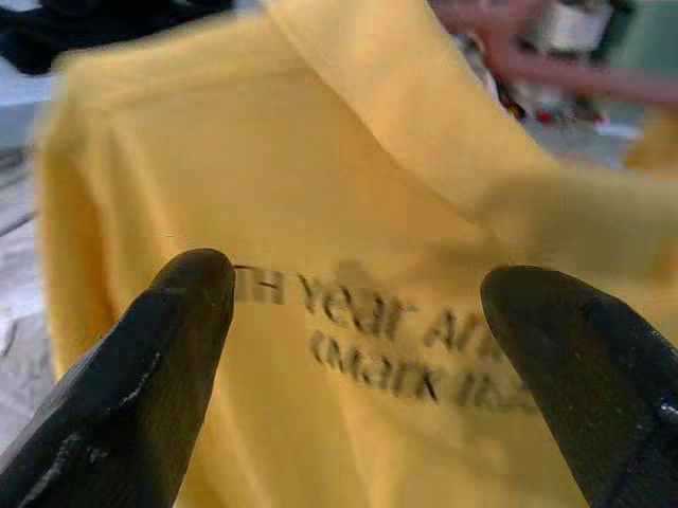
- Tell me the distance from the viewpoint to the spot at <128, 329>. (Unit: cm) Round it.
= 7
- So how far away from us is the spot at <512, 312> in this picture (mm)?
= 90
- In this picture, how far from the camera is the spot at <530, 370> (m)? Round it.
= 0.08
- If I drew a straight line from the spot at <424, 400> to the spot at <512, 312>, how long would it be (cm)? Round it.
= 9
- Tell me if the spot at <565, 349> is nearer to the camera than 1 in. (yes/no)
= No.
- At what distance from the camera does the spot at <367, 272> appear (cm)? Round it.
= 17
